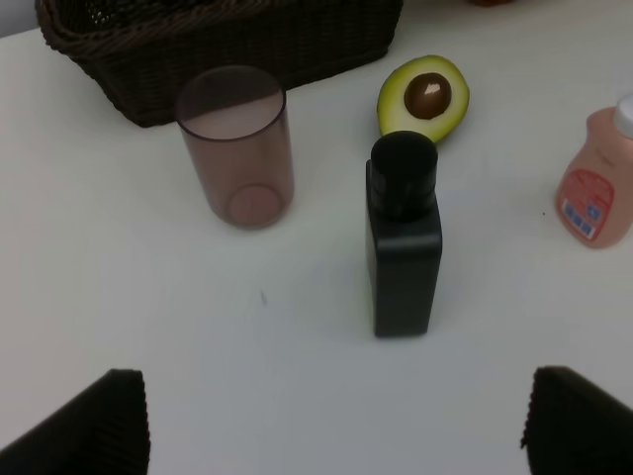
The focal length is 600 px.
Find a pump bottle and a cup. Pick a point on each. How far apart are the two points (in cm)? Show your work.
Pump bottle: at (403, 238), depth: about 29.4 cm
Cup: at (238, 148), depth: about 34.8 cm
Difference across the image: about 10.2 cm
Depth difference = 34.8 - 29.4 = 5.4 cm
Distance = sqrt(difference across the image^2 + depth difference^2) = sqrt(10.2^2 + 5.4^2) = 11.5 cm
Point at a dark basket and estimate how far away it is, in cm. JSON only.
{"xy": [219, 41], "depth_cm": 44.7}
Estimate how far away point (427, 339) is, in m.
0.380
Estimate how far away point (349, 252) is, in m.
0.421
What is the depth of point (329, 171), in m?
0.468
